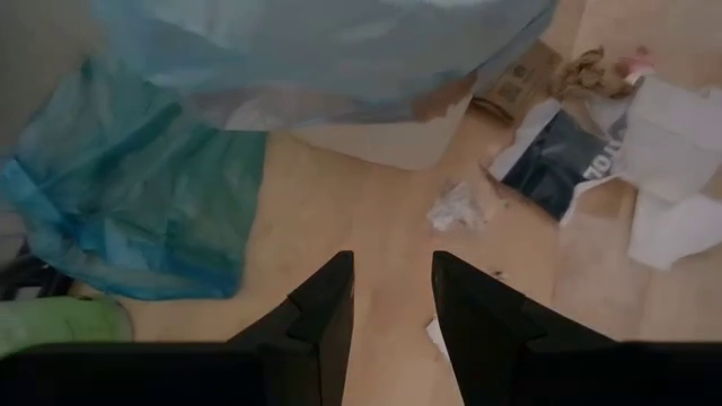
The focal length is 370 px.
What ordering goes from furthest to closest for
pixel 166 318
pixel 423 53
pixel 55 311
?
pixel 166 318 > pixel 55 311 > pixel 423 53

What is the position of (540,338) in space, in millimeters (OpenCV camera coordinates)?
(29, 22, 59)

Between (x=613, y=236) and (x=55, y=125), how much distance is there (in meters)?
0.59

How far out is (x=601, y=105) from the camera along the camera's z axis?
37.7 cm

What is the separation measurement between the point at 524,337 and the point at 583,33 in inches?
18.14

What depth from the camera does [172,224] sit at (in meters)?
0.34

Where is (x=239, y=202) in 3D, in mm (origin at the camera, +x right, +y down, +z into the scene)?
(-137, -4, 404)

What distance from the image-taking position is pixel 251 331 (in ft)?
0.21

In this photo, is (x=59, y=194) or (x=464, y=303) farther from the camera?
(x=59, y=194)

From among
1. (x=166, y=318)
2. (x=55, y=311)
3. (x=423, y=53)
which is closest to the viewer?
(x=423, y=53)

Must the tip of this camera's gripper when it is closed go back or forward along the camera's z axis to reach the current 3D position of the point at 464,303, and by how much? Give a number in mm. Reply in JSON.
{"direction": "back", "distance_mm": 28}

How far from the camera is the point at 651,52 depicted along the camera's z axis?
1.280 ft

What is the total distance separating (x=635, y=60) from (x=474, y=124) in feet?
0.59

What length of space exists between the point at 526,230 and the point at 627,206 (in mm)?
103

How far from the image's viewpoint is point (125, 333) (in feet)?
1.31

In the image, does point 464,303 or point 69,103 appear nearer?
point 464,303

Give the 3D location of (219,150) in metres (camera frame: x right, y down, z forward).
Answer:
(-0.159, -0.062, 0.403)

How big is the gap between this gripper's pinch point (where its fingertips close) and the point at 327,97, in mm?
96

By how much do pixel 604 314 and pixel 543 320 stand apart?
1.189 feet

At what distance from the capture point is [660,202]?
357 millimetres

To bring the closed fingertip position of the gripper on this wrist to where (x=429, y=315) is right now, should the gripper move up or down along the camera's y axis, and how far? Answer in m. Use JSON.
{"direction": "down", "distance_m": 0.093}

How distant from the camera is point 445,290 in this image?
9.4 cm

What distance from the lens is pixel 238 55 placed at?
0.16 metres

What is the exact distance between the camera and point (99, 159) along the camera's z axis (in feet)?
1.33

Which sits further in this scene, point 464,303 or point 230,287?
point 230,287

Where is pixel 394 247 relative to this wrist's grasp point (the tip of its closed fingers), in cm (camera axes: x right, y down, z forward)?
(2.3, 2.5, 28.1)

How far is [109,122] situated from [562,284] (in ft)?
1.68
